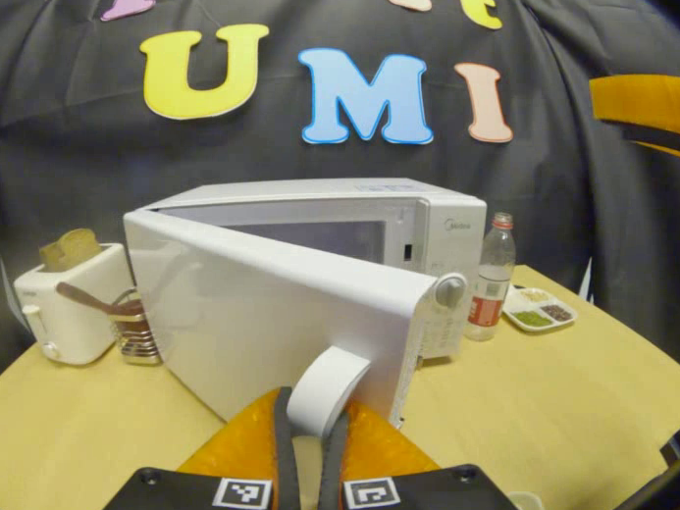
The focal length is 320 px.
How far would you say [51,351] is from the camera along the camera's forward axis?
12.40 inches

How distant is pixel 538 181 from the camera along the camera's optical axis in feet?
2.90

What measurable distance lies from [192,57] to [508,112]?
0.97 meters

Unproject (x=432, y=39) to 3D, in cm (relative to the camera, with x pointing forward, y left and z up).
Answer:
(73.9, -31.8, 76.8)

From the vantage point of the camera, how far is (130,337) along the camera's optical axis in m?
0.39

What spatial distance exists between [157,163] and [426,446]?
85.0 centimetres

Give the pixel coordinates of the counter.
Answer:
(561, 406)

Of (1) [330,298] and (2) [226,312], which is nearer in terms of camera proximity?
(1) [330,298]

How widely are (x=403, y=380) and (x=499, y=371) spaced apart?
387 millimetres

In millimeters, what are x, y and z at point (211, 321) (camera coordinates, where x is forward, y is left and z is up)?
(211, 93, -56)

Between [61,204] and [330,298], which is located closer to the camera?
[330,298]

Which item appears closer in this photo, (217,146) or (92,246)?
(92,246)

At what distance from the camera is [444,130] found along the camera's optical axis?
2.681 ft

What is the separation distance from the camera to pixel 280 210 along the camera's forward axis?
14.11 inches

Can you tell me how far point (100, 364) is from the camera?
14.67 inches

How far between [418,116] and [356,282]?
84.4 centimetres

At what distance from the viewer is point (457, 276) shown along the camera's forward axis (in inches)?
15.12

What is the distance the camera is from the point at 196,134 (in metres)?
0.68
